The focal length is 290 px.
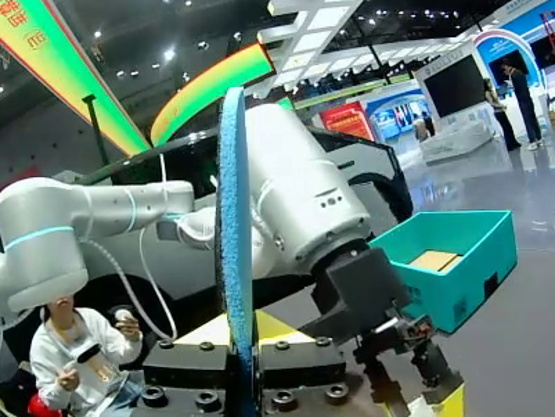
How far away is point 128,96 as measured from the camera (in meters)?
6.052

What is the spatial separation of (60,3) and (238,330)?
6.105 m

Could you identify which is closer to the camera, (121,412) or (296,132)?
(296,132)

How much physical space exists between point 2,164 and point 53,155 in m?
1.525

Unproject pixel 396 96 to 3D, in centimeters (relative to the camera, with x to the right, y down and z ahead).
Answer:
(327.3, -298.0, 706.9)

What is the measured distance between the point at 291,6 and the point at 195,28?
225.1 centimetres

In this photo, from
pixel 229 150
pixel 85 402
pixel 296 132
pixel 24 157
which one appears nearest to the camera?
pixel 229 150

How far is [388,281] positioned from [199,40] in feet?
22.742

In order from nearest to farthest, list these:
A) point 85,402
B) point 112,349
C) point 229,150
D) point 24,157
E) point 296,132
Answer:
point 229,150, point 296,132, point 85,402, point 112,349, point 24,157

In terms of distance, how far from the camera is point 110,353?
1.096 m

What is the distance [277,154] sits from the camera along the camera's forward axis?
0.293 meters

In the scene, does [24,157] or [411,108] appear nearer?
[24,157]

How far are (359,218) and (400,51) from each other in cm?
943.4

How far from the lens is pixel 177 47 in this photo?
5.585 meters

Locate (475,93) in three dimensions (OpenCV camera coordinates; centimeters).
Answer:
(438.8, -243.8, 497.5)

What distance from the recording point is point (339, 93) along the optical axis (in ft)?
24.686

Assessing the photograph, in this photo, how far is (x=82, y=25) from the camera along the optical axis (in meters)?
3.848

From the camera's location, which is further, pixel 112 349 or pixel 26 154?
pixel 26 154

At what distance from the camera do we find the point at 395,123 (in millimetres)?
7040

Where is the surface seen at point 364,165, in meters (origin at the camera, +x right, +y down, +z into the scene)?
(0.912, -0.442, 2.945)

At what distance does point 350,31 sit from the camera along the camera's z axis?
23.220ft

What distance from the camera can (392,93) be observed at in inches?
278.71

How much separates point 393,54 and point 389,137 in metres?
2.946
